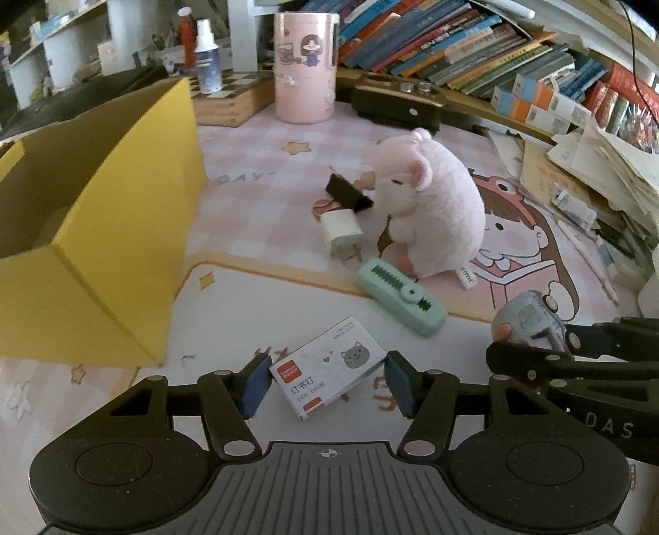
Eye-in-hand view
[request] A laser rangefinder at the camera fires one pulse that strikes both the cartoon girl and the toothed slider. Does the reflection off the cartoon girl come back earlier?
[reply] No
[request] If the robot collected items in top-down order as shown in the photo, which of the cartoon girl or the white wall charger plug would be collected later?
[reply] The white wall charger plug
[request] If the items were listed from top to bottom as they appear in the image, would the cartoon girl come after the white wall charger plug?
[reply] No
[request] To get the cartoon girl sharp after focusing on the toothed slider, would the focus have to move farther out?
[reply] Yes
